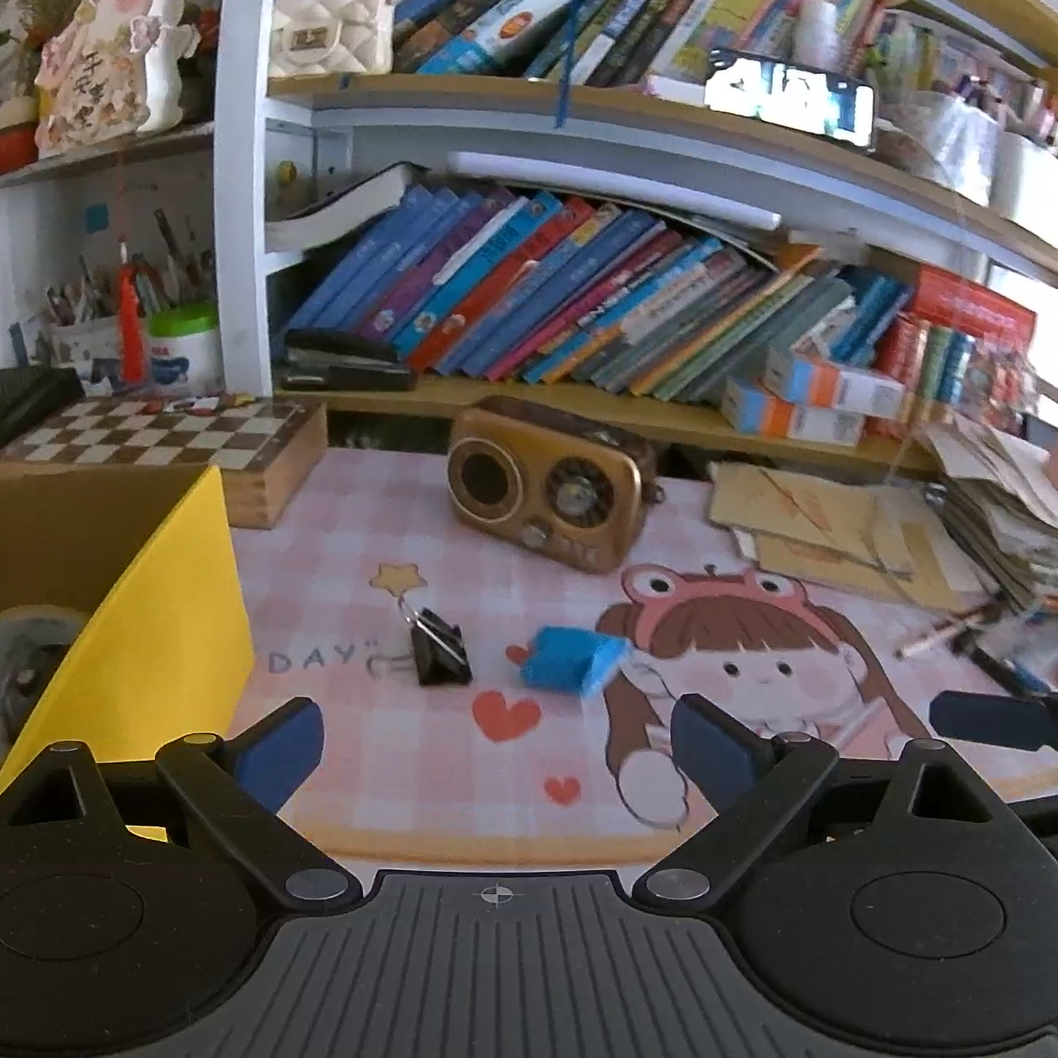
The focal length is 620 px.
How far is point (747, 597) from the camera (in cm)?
40.0
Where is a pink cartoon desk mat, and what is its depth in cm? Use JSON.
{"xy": [348, 779], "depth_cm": 26.0}
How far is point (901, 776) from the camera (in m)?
0.07
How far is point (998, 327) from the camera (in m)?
0.52
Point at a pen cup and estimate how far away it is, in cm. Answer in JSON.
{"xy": [85, 334], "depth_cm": 60.0}
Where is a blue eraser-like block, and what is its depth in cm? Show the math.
Position in the image: (572, 657)
Edge pixels: (568, 695), (582, 628)
Span in pixels = sqrt((582 - 568)^2 + (695 - 628)^2) = 68 px
Real span ≈ 3.5 cm
Distance from the camera = focal length * real span / span in pixels = 620 * 3.5 / 68 = 31.9 cm
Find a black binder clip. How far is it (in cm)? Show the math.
Position in the image: (440, 649)
Edge pixels: (426, 607), (447, 685)
Span in pixels = sqrt((447 - 426)^2 + (685 - 607)^2) = 81 px
Real span ≈ 4.4 cm
Distance from the camera = focal length * real span / span in pixels = 620 * 4.4 / 81 = 33.7 cm
